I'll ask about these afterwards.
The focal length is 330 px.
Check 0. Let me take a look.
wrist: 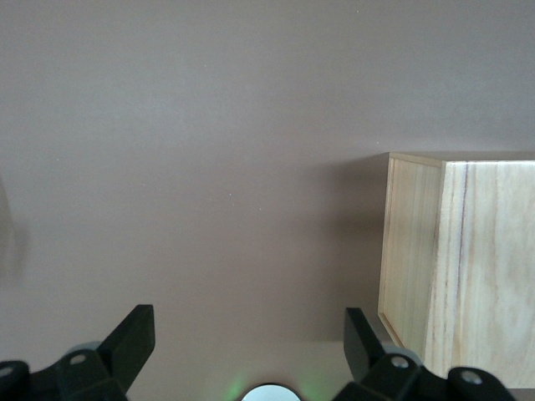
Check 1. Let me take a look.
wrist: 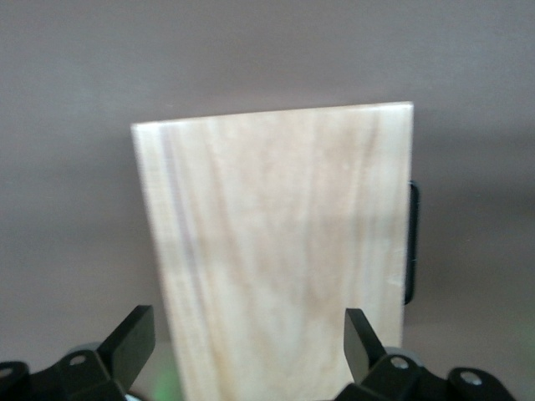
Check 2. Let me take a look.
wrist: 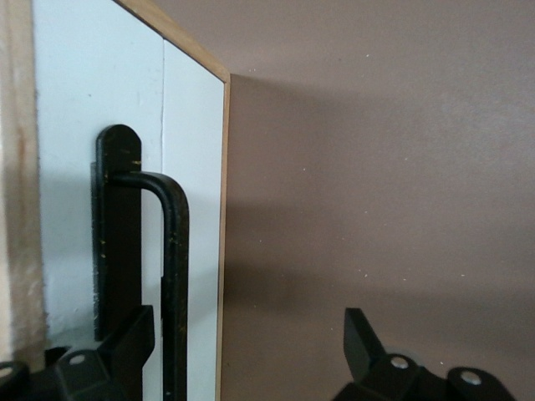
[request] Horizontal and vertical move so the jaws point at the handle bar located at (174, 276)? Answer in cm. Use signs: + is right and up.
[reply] (-3.1, 3.3)
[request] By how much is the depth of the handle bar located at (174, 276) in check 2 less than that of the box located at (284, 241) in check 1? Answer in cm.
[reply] 18.8
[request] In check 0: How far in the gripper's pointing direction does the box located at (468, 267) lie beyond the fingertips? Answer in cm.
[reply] 27.6
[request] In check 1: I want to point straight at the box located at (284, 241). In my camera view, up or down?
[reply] up
